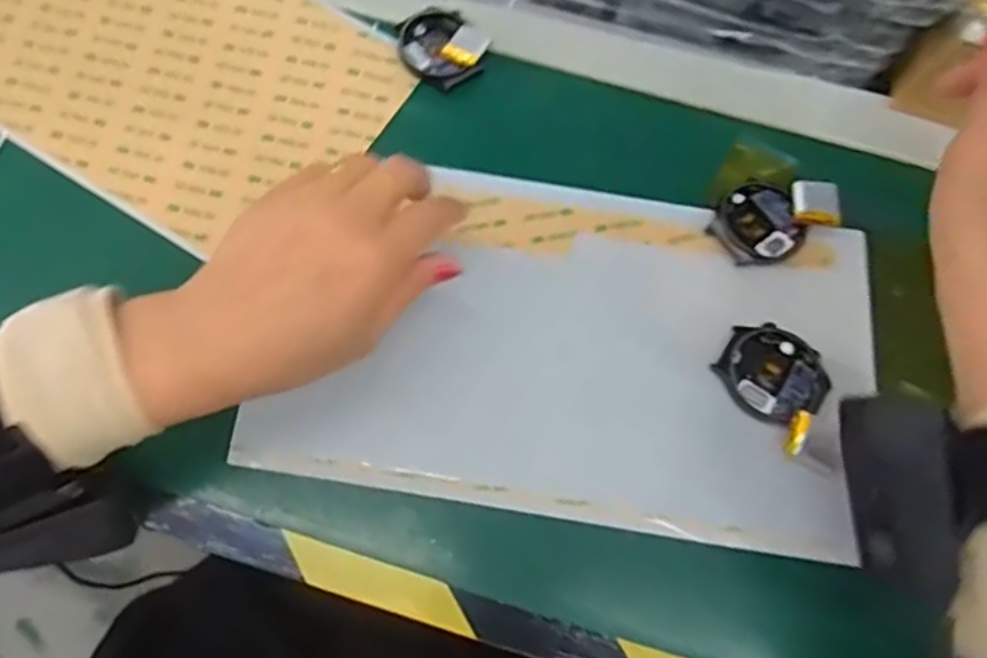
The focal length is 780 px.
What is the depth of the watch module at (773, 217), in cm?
39.9
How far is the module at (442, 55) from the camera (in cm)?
43.4
